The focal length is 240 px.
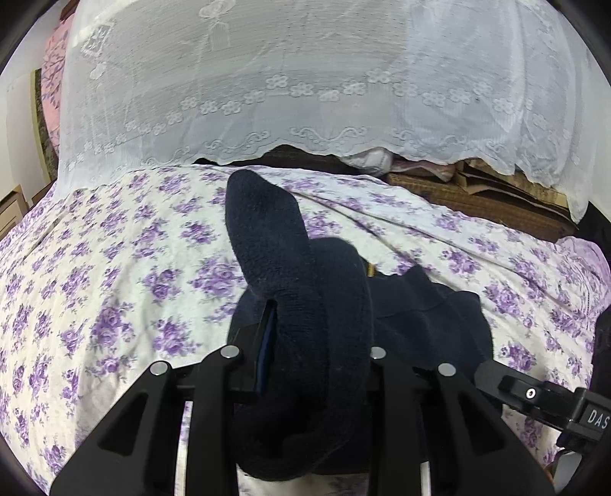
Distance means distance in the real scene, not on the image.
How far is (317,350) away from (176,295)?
0.219 metres

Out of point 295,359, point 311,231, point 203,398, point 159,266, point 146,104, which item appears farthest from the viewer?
point 146,104

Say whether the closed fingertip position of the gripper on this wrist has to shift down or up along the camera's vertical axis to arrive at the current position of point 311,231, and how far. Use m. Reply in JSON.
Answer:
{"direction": "up", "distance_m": 0.062}

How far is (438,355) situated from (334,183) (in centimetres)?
33.5

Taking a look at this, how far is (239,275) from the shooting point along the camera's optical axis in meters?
0.278

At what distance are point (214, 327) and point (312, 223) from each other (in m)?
0.204

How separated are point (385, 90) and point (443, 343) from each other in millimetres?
458

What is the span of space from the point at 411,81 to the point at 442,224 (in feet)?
0.979

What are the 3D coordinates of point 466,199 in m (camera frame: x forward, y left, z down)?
(0.438, -0.382, -0.119)

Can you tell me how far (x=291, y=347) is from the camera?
89 mm

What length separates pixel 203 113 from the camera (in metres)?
0.468

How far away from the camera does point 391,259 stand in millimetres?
291

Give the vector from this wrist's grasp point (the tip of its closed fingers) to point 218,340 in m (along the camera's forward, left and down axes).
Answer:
(0.077, 0.082, 0.053)

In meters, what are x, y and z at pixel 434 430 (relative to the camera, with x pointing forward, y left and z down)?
(0.049, -0.042, 0.057)

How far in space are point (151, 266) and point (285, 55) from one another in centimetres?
48.1

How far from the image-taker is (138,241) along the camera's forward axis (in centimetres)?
30.2

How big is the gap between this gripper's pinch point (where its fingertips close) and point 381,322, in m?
0.115

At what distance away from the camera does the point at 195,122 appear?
484 millimetres

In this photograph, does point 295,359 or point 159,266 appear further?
point 159,266

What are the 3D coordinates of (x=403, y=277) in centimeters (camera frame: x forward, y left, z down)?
(26.1, -12.0, 3.1)

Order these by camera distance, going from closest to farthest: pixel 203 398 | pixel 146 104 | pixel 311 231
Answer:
1. pixel 203 398
2. pixel 311 231
3. pixel 146 104

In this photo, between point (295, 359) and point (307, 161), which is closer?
point (295, 359)

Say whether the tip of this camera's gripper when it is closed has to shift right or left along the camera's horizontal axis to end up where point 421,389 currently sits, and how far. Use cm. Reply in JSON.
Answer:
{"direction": "right", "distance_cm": 3.9}

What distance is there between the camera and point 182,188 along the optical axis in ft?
1.325

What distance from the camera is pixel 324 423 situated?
0.068m

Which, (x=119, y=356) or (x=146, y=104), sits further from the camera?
(x=146, y=104)

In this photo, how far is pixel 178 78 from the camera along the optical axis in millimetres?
403
